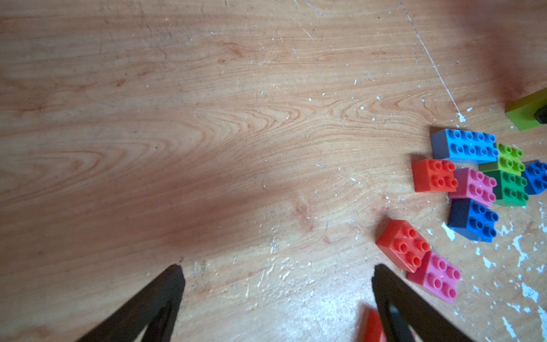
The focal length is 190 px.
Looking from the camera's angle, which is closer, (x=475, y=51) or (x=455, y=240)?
(x=455, y=240)

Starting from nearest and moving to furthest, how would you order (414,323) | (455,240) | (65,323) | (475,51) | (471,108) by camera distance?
(414,323)
(65,323)
(455,240)
(471,108)
(475,51)

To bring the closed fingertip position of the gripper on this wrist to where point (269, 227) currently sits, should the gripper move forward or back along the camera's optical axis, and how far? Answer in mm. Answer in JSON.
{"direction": "forward", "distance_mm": 80}

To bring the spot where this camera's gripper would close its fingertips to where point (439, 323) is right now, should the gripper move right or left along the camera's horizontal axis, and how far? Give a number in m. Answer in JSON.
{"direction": "right", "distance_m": 0.052}

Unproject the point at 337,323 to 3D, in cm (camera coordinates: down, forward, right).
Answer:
(12.9, 16.8, 5.4)

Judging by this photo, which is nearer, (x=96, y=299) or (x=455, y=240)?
(x=96, y=299)

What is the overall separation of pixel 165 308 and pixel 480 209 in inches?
11.28

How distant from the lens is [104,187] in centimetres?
15.9

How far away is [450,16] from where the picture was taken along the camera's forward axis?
28.4 centimetres

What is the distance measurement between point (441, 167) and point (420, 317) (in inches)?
7.46

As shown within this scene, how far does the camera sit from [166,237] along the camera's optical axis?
0.522ft

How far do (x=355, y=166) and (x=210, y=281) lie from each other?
17.1 centimetres

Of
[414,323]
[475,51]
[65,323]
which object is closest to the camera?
[414,323]

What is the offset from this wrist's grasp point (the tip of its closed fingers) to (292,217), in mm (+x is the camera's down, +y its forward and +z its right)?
(-5, 86, 15)

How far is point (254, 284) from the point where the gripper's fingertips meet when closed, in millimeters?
83

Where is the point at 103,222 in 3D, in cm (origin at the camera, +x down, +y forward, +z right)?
(4.2, 15.4, -13.9)

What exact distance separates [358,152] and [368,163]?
0.63 inches

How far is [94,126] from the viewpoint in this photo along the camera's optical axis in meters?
0.168

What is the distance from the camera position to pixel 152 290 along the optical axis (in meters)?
0.076

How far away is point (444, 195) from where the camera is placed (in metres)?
0.217

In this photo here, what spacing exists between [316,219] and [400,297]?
4.41 inches

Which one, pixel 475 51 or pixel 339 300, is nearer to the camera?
pixel 339 300

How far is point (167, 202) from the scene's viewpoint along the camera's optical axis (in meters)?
0.165

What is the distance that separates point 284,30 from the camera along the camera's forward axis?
0.226 meters

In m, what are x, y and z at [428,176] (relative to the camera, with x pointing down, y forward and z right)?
(0.010, 0.199, 0.158)

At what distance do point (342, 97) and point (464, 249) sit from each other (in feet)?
0.670

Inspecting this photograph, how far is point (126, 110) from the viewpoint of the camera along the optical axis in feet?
0.575
